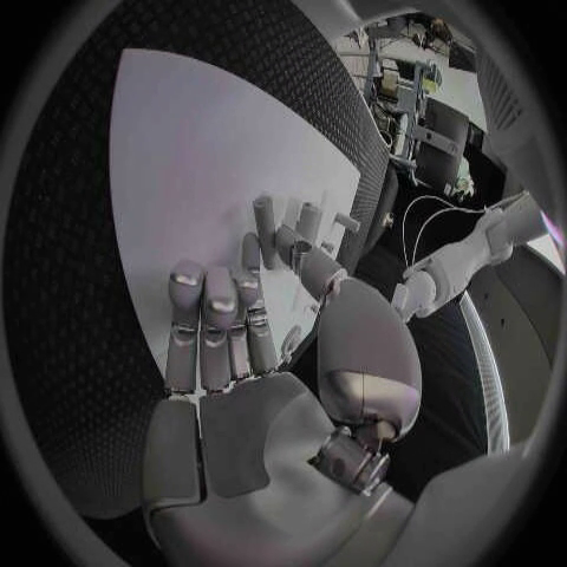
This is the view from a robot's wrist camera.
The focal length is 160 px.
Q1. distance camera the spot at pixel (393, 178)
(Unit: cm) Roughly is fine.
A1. 101 centimetres

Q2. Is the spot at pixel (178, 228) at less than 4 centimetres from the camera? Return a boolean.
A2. false

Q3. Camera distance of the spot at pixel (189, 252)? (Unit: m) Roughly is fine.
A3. 0.10 metres

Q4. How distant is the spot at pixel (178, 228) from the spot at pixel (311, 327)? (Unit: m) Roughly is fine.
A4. 0.42 metres

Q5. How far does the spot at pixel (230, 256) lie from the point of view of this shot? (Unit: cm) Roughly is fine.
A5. 13 centimetres

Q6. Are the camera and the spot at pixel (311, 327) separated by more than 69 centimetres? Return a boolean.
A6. false

